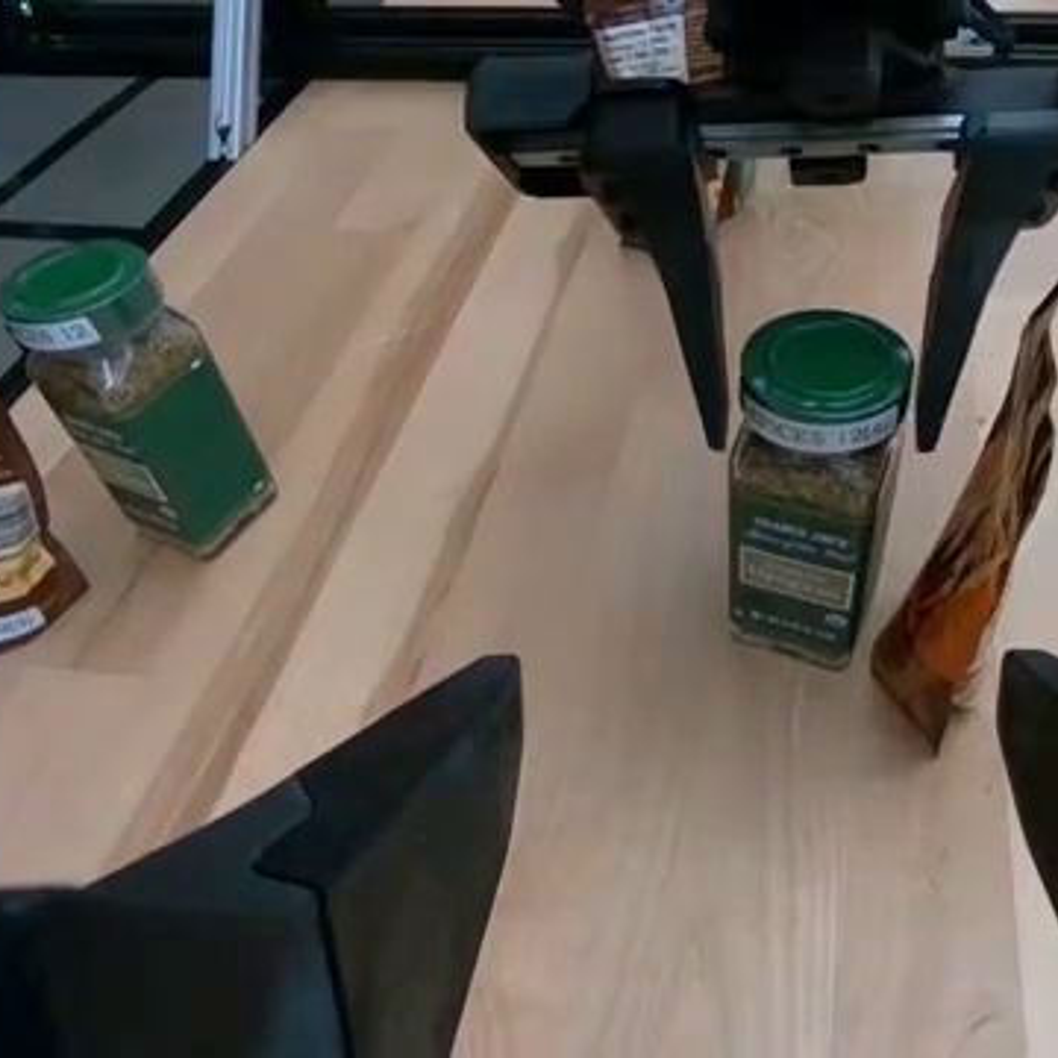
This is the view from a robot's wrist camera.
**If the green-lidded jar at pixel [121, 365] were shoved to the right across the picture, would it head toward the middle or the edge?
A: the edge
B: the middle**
B: the middle

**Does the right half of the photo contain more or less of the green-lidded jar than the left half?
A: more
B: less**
B: less

